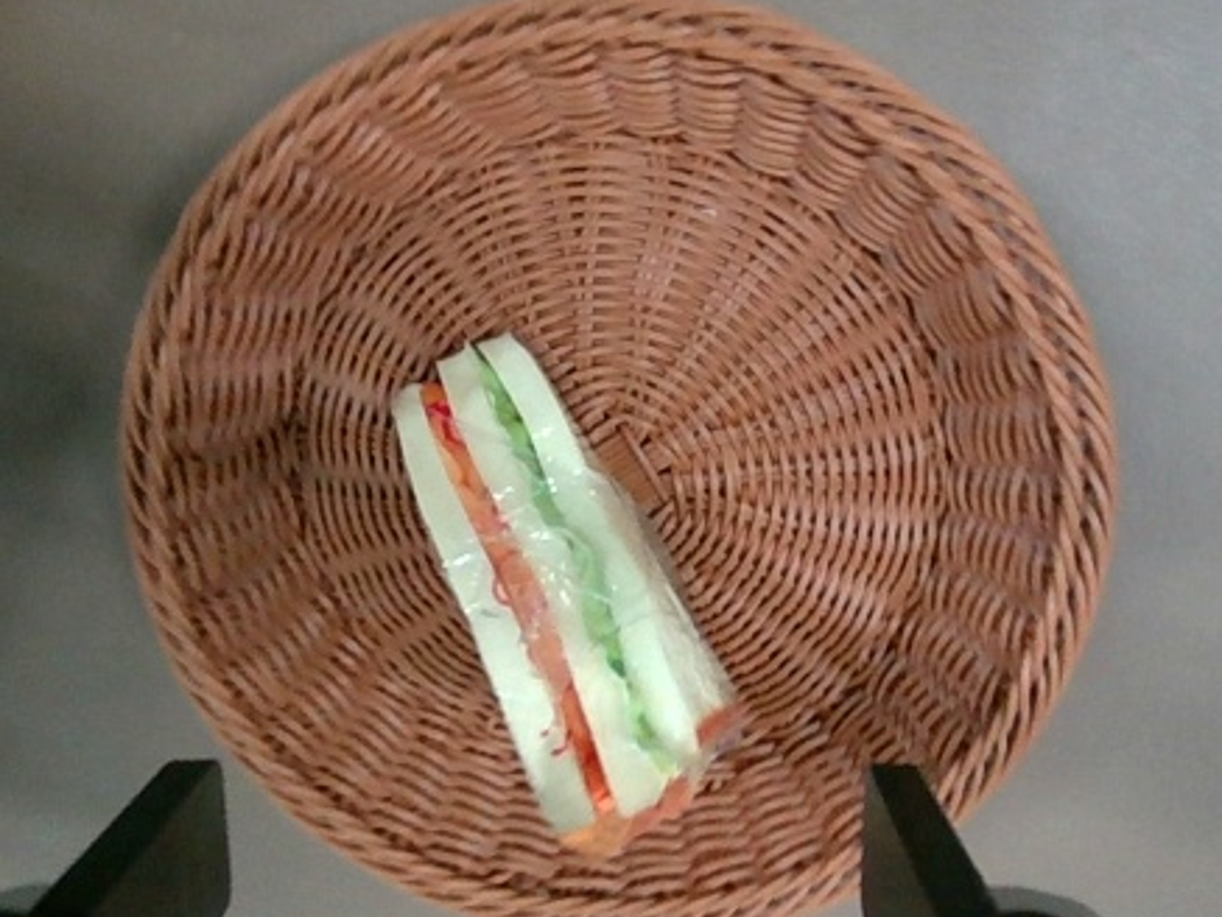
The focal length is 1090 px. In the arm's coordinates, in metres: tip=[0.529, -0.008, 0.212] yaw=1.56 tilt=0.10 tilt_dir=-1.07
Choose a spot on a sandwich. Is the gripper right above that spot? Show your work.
Sandwich: pixel (563, 582)
Spot straight below the gripper: (638, 494)
Error right in the picture: about -0.017 m
Error up in the picture: about -0.014 m
Picture right, in the arm's axes = (cos(yaw), sin(yaw)) = (cos(1.56), sin(1.56)) = (0.011, 1.000)
Picture up, in the arm's axes = (-sin(yaw), cos(yaw)) = (-1.000, 0.011)
Move = error right * picture right + error up * picture up = -0.017 * (0.011, 1.000) + (-0.014) * (-1.000, 0.011) = (0.014, -0.017) m
Goal = tip + move = (0.529, -0.008) + (0.014, -0.017) = (0.543, -0.025) m
Distance to move = sqrt(0.014^2 + (-0.017)^2) = 0.022 m
Lined up (within 0.02 m)? 0.022 >= 0.02, so no
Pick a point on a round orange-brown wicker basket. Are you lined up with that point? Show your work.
Round orange-brown wicker basket: pixel (907, 306)
Spot straight below the gripper: (638, 494)
Error right in the picture: about 0.081 m
Error up in the picture: about 0.051 m
Picture right, in the arm's axes = (cos(yaw), sin(yaw)) = (cos(1.56), sin(1.56)) = (0.011, 1.000)
Picture up, in the arm's axes = (-sin(yaw), cos(yaw)) = (-1.000, 0.011)
Move = error right * picture right + error up * picture up = 0.081 * (0.011, 1.000) + 0.051 * (-1.000, 0.011) = (-0.050, 0.082) m
Goal = tip + move = (0.529, -0.008) + (-0.050, 0.082) = (0.479, 0.074) m
Distance to move = sqrt((-0.050)^2 + 0.082^2) = 0.096 m
Lined up (within 0.02 m)? 0.096 >= 0.02, so no
